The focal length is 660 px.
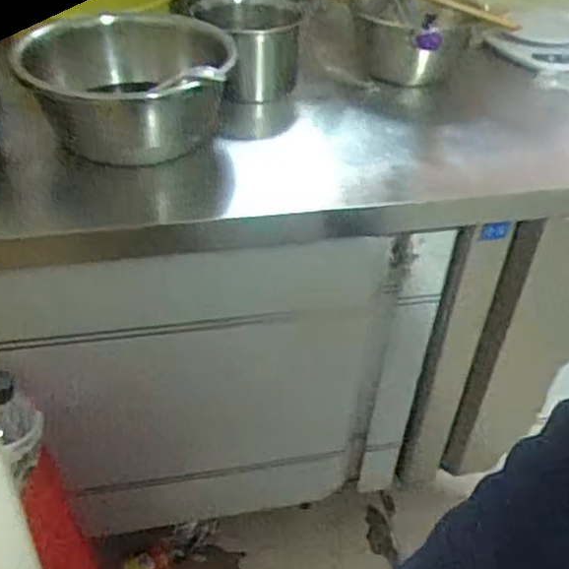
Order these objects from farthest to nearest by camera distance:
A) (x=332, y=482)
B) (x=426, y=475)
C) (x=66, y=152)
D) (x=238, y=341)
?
(x=426, y=475) → (x=332, y=482) → (x=238, y=341) → (x=66, y=152)

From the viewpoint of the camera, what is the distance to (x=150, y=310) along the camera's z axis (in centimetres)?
77.0

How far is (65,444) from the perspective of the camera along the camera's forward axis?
885mm

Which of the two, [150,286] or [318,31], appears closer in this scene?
[150,286]

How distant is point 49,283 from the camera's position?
2.319 ft

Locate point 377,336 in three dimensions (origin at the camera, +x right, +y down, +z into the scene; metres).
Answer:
(0.126, 0.070, 0.899)

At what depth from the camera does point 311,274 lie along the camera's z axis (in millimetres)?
782

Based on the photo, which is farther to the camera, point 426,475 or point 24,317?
point 426,475

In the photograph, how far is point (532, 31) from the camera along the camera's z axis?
1016 millimetres

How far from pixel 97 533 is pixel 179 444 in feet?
0.72

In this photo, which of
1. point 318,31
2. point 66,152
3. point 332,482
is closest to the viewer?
point 66,152

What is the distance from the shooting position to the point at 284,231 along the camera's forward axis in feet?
2.35

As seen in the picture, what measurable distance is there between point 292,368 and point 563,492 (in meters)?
0.58

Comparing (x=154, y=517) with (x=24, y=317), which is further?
(x=154, y=517)

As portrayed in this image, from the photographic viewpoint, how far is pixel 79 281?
0.71 m

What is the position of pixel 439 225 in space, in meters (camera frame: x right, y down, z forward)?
(0.177, -0.067, 0.760)

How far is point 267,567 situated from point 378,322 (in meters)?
0.58

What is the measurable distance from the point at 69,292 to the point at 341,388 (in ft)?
1.37

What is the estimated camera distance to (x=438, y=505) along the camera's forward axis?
1.28 meters

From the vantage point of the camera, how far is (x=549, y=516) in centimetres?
34.3

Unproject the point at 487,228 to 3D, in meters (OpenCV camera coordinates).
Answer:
(0.240, -0.066, 0.785)

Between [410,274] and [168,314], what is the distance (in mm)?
300

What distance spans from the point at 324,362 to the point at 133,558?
1.646 ft
